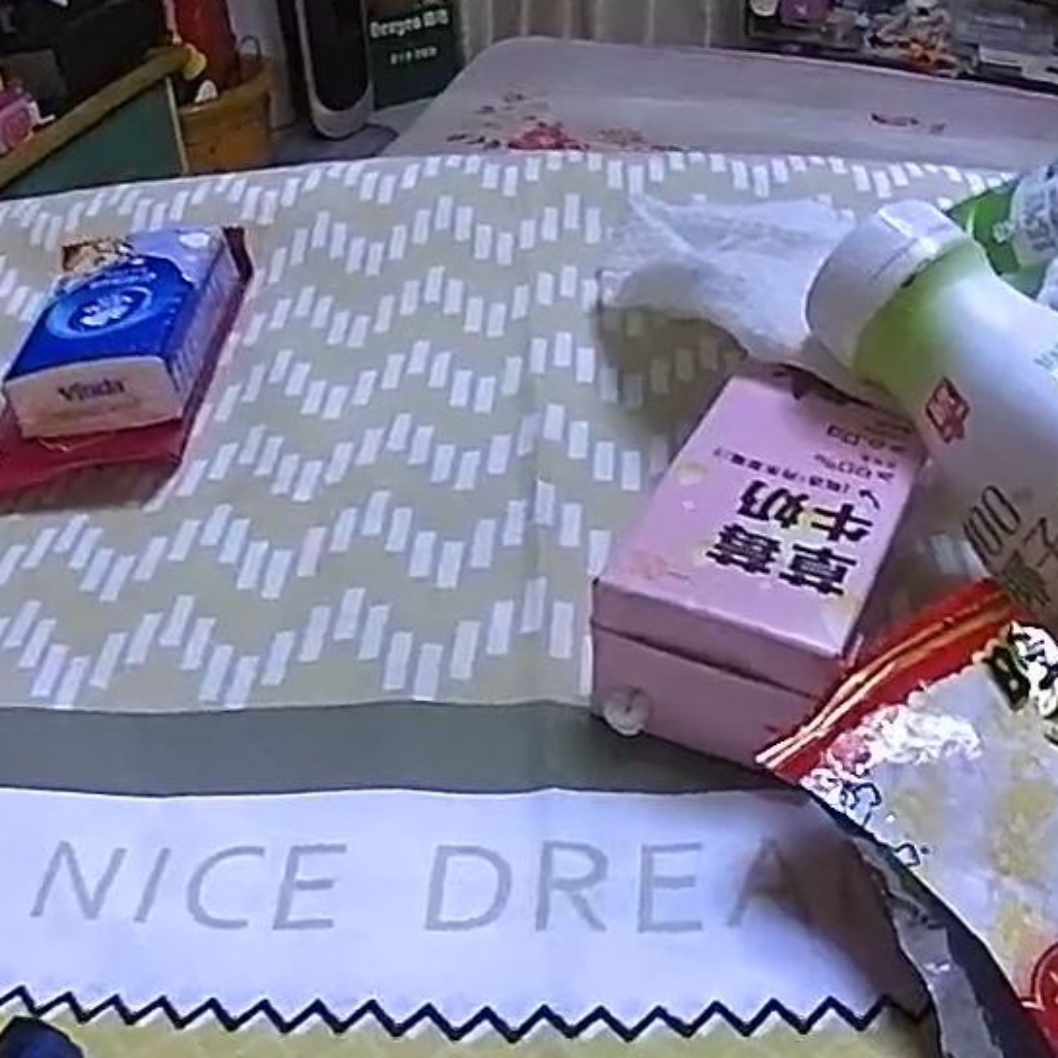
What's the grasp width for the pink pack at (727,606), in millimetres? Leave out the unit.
47
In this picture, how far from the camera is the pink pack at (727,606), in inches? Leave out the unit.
8.3
